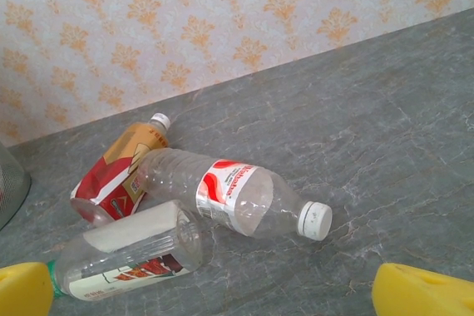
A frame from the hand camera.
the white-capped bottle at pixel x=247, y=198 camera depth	29.3 cm
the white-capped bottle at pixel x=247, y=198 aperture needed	6.2 cm
